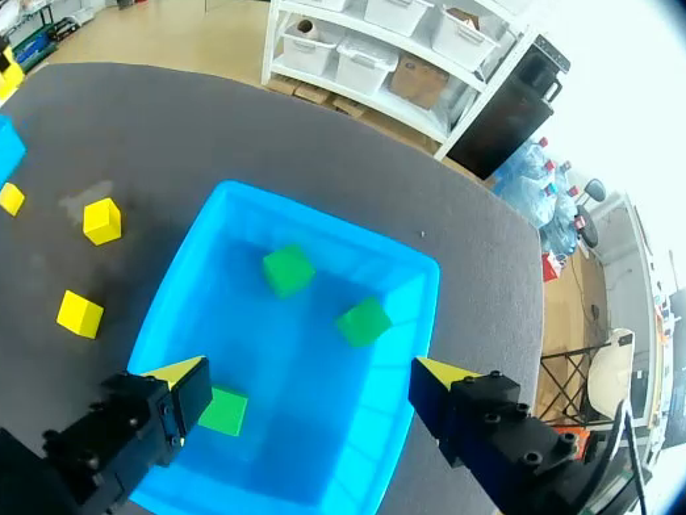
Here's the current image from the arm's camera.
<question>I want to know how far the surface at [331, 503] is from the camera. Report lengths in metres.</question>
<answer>0.155 metres.</answer>
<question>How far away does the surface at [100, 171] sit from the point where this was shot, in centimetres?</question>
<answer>21.7 centimetres.</answer>
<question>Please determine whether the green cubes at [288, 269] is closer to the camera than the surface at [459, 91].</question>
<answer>Yes.</answer>
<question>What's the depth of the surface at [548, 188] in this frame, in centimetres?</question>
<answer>103.9 centimetres.</answer>
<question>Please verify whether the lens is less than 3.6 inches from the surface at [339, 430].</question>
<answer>No.</answer>
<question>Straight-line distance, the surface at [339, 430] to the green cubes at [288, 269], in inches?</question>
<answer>5.4 inches.</answer>
